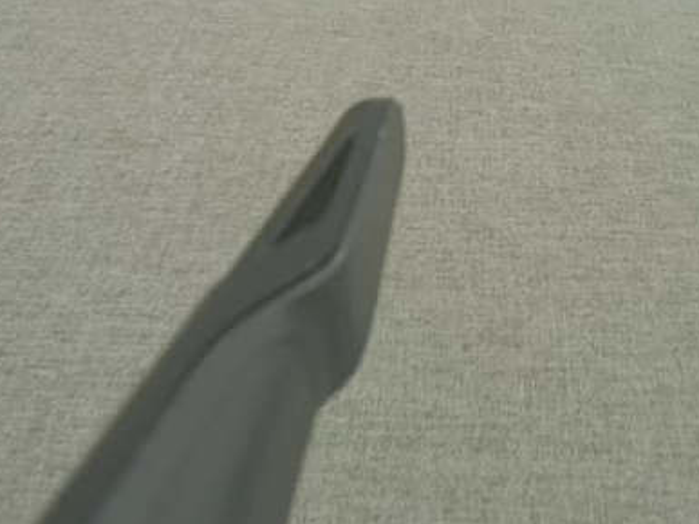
Prompt: Find the difference in distance from the camera, the spot at pixel (x=156, y=170) versus the spot at pixel (x=638, y=515).
Response: About 8.0 cm.

Prompt: Need depth of the spot at pixel (x=64, y=421) from the camera.
Response: About 21.6 cm.

Prompt: Would the spot at pixel (x=8, y=347) be farther from the viewpoint than the spot at pixel (x=201, y=56)?
Response: No.

Prompt: How much distance lies between the spot at pixel (x=64, y=421) and the spot at pixel (x=156, y=170), point to point?
Response: About 8.1 cm.

